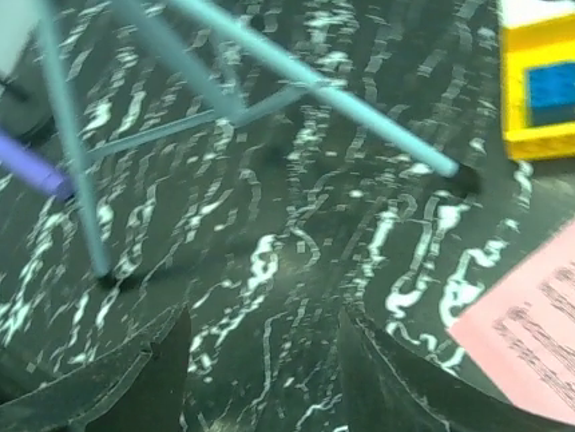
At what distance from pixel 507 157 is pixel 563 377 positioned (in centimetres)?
16.5

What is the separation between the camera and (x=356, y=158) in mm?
465

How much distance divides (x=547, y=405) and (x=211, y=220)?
32.1 centimetres

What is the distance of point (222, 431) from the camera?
0.424 metres

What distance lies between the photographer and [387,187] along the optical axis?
442mm

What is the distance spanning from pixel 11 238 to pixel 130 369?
0.628 meters

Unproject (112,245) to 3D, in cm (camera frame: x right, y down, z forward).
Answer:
(-18.8, 3.2, 55.6)

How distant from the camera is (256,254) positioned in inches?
18.62

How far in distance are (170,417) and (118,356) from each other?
0.026 meters

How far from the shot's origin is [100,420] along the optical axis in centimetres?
7.0

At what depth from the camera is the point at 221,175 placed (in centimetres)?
52.4

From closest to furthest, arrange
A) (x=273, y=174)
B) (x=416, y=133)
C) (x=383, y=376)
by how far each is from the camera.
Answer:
(x=383, y=376)
(x=416, y=133)
(x=273, y=174)

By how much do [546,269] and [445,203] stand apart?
0.087 meters

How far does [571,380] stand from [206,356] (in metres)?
0.283

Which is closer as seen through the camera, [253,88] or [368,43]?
[368,43]

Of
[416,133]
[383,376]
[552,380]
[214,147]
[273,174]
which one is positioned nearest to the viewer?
[383,376]

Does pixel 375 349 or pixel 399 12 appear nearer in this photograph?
pixel 375 349

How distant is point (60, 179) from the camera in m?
0.599

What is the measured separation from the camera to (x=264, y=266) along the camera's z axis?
465 mm

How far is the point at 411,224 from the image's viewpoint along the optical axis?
0.420m

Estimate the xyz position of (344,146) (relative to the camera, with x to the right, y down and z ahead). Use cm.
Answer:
(5.0, -6.1, 47.4)

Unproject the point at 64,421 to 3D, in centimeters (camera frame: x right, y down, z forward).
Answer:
(-2.9, 2.7, 6.6)

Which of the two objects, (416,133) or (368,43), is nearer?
(416,133)
